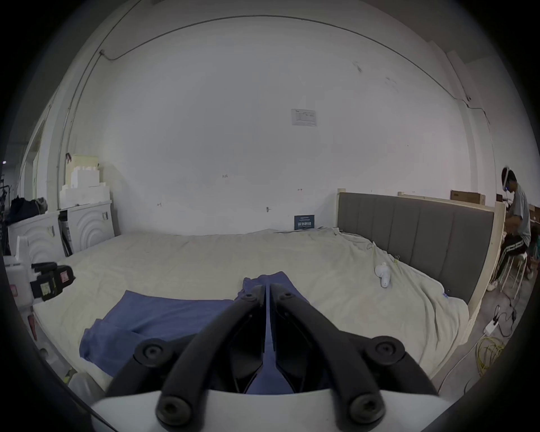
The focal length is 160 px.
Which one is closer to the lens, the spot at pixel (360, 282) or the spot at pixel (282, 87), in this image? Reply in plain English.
Should be the spot at pixel (360, 282).
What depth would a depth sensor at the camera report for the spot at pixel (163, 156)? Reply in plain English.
The spot at pixel (163, 156) sits about 114.4 centimeters away.
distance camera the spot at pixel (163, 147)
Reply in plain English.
Roughly 112.9 centimeters.
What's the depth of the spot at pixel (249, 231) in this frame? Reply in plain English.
About 130.1 centimeters.
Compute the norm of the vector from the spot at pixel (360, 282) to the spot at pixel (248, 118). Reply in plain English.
Roughly 133.6 centimeters in a straight line.
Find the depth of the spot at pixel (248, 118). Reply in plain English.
That's 115.0 centimeters.
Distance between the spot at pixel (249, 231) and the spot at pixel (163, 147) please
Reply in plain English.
Somewhere around 108.4 centimeters.
